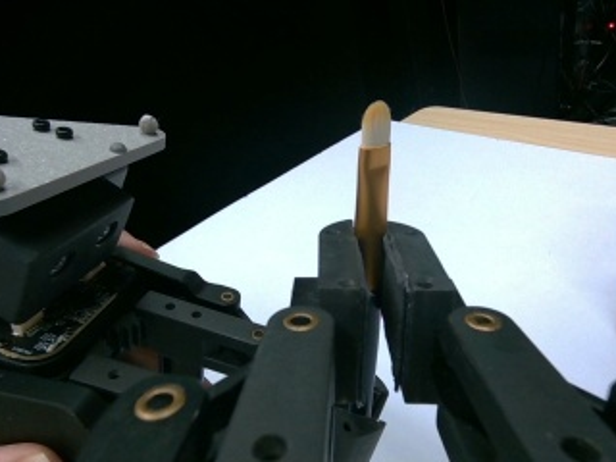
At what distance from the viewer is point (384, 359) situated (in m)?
0.280

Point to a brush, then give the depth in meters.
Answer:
(370,189), 0.096 meters

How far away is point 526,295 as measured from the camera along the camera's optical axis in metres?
0.283

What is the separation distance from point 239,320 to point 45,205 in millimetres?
71

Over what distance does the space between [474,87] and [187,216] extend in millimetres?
1104

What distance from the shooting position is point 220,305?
0.159m

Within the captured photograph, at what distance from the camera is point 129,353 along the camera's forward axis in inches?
6.03

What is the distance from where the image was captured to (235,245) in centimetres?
45.4

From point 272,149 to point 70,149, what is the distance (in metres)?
1.284

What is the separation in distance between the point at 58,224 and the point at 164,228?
45.06 inches

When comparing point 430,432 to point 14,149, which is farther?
point 430,432

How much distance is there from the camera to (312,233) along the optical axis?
0.428 metres

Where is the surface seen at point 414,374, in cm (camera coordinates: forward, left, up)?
(7.9, -2.0, -2.7)

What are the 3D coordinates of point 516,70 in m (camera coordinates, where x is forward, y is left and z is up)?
(1.398, -0.721, 0.556)

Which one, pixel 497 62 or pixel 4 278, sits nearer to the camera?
pixel 4 278

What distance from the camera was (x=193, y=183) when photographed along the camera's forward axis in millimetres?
1238

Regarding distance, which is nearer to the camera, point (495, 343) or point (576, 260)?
point (495, 343)

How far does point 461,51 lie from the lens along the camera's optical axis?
4.730ft
